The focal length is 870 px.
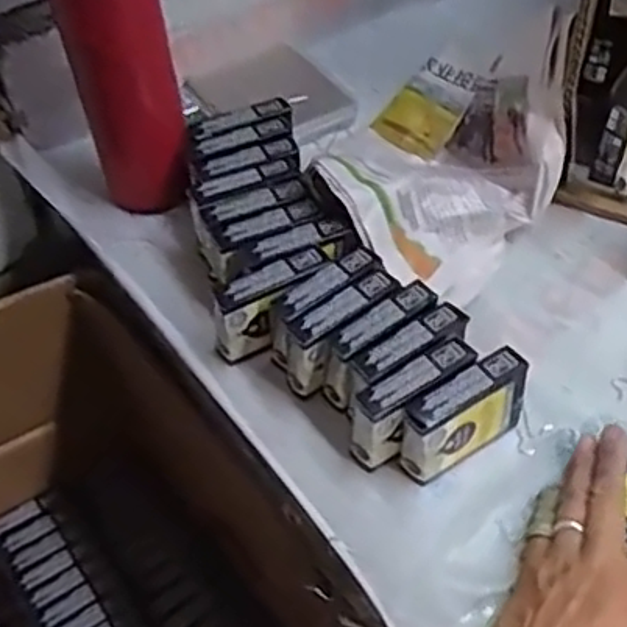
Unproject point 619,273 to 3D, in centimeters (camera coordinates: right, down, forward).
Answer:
(21.4, -2.7, 59.4)

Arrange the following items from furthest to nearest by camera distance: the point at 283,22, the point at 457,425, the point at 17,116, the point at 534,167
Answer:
the point at 283,22
the point at 17,116
the point at 534,167
the point at 457,425

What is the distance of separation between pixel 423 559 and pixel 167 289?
0.842ft

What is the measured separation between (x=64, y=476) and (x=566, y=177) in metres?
0.484

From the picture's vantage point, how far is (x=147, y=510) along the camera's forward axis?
734 mm

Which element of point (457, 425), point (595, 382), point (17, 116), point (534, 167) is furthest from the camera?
point (17, 116)

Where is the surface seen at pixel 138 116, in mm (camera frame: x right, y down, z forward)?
(-124, -140, 621)

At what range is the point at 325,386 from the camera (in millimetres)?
517

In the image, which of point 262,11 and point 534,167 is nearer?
point 534,167

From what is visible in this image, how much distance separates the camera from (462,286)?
1.870ft

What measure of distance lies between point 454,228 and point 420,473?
0.599 feet

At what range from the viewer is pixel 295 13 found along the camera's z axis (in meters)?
0.761

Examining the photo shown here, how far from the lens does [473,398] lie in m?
0.464

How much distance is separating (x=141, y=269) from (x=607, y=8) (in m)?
0.388

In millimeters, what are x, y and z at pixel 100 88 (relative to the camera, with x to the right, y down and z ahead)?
(-146, -155, 599)

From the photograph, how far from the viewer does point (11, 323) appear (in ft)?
2.088

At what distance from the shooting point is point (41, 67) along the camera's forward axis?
646 millimetres

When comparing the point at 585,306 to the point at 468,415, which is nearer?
the point at 468,415

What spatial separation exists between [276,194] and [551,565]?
0.282 meters

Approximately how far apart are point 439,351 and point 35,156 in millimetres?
397

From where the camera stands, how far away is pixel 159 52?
1.943 ft

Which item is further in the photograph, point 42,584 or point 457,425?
point 42,584

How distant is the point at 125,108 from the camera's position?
2.011 feet
